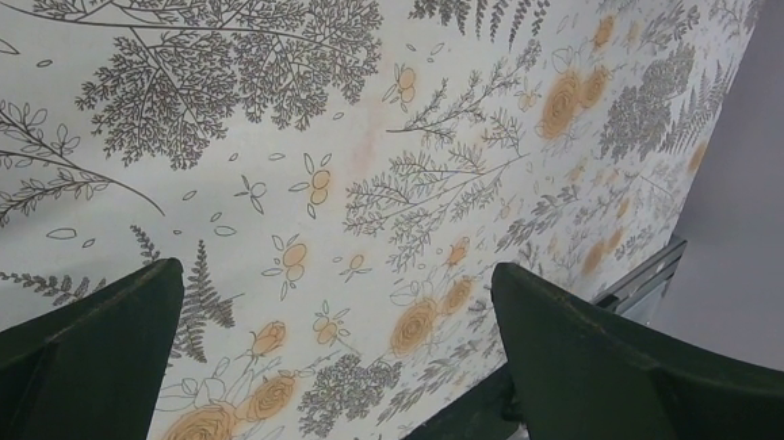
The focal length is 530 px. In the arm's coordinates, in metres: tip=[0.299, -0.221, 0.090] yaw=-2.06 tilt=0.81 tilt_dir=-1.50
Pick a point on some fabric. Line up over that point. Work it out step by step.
Fabric: at (344, 95)
Going straight down, the gripper lands at: (209, 188)
Gap right in the image: about 0.064 m
Gap up in the image: about 0.024 m
Image right, in the arm's axes = (cos(yaw), sin(yaw)) = (cos(-2.06), sin(-2.06)) = (-0.470, -0.883)
Image up, in the arm's axes = (-sin(yaw), cos(yaw)) = (0.883, -0.470)
Move = gap right * image right + gap up * image up = 0.064 * (-0.470, -0.883) + 0.024 * (0.883, -0.470) = (-0.009, -0.068) m
New position = tip + move = (0.299, -0.221) + (-0.009, -0.068) = (0.290, -0.289) m
Length of the move = sqrt((-0.009)^2 + (-0.068)^2) = 0.069 m
Already lined up (within 0.02 m)? 0.069 >= 0.02, so no
